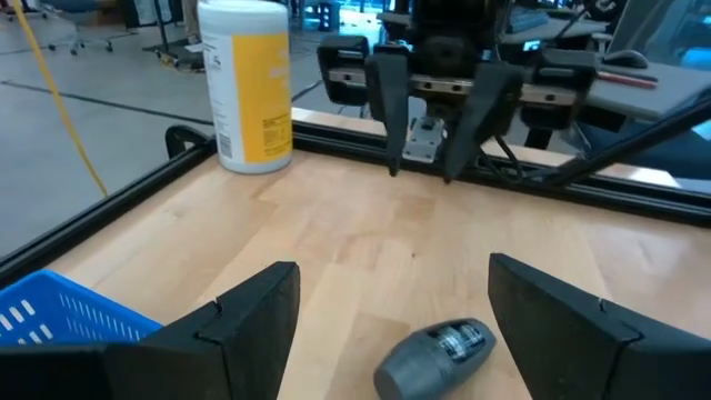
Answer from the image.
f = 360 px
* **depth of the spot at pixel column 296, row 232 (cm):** 41
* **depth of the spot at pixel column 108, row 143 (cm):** 245
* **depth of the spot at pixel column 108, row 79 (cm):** 359
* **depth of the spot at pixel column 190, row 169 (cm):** 51
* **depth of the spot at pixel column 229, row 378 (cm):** 6
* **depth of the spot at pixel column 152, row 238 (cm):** 39
